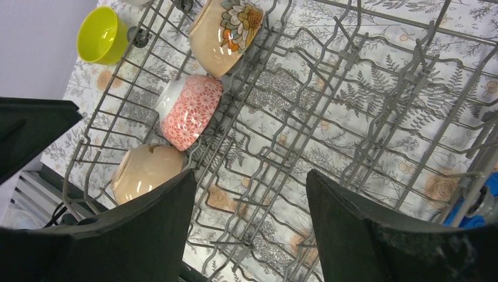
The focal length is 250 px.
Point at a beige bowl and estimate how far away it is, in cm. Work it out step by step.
Position in the image: (227, 23)
Edge pixels: (197, 17), (246, 48)
Apparent size = √((246 - 197)² + (48 - 17)²) = 58 px
Physical size ≈ 7.1 cm
Depth = focal length · physical size / apparent size = 250 · 7.1 / 58 = 30.6 cm
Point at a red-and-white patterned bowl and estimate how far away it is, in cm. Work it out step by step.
Position in the image: (189, 99)
Edge pixels: (166, 138), (204, 76)
Apparent size = √((204 - 166)² + (138 - 76)²) = 73 px
Physical size ≈ 9.6 cm
Depth = focal length · physical size / apparent size = 250 · 9.6 / 73 = 32.9 cm
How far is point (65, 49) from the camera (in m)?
0.61
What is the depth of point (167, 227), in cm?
10.0
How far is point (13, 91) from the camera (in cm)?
54.8
